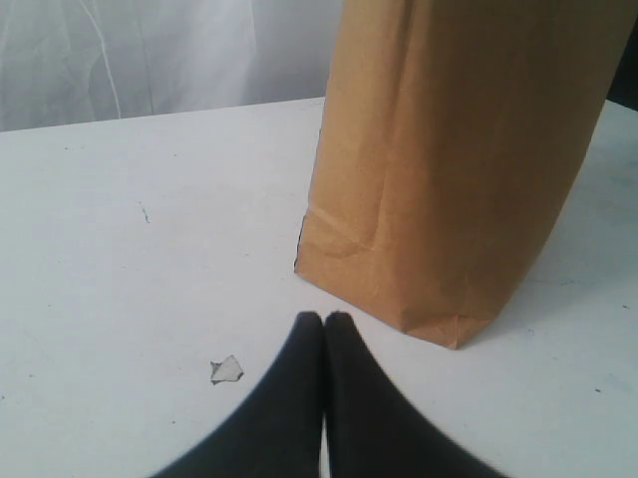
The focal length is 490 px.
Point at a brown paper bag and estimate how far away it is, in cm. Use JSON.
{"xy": [464, 104], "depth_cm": 25.3}
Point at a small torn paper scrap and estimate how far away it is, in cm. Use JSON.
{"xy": [226, 370], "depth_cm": 31.4}
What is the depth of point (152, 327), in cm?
34.4
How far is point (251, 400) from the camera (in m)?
0.079
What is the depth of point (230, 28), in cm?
70.9
